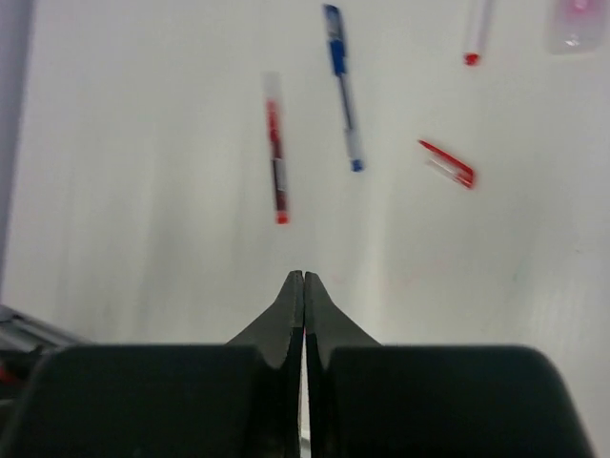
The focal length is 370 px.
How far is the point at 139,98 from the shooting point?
1.456 ft

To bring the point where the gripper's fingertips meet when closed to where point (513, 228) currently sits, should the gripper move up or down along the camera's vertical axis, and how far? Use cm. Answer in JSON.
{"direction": "up", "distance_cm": 2.2}

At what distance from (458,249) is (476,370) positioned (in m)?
0.244

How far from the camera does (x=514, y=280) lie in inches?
9.52

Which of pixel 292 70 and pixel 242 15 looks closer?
pixel 292 70

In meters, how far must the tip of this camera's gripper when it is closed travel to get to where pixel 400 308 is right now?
0.151

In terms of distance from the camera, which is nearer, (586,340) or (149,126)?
(586,340)

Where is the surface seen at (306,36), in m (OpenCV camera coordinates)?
(-0.002, -0.175, 0.332)

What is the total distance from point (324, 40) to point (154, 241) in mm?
273

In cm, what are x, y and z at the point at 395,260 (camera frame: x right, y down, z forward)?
(6.5, 2.0, 28.1)

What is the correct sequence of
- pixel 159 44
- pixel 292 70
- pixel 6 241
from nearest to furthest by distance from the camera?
pixel 292 70 < pixel 159 44 < pixel 6 241

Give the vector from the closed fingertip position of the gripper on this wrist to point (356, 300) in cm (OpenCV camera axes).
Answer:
(4.0, 3.3, 14.6)

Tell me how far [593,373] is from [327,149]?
23.7 cm

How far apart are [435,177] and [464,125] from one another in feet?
0.135

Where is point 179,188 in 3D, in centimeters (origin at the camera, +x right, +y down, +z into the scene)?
(-13.9, -4.8, 40.1)

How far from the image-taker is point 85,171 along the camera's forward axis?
49.1 cm

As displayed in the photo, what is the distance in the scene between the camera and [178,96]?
410mm

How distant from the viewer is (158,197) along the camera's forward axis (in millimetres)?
417

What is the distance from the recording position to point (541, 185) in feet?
0.777

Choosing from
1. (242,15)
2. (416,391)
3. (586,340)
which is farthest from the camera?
(242,15)

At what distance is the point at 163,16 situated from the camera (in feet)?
1.411

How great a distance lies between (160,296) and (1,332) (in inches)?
14.06

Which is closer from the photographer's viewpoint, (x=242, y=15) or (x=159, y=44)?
(x=242, y=15)

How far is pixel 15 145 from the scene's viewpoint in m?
0.618

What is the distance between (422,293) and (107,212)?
392 mm

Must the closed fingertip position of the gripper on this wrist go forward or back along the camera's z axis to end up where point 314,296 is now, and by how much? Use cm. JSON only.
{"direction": "back", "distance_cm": 3.5}

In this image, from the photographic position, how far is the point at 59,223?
0.515 metres
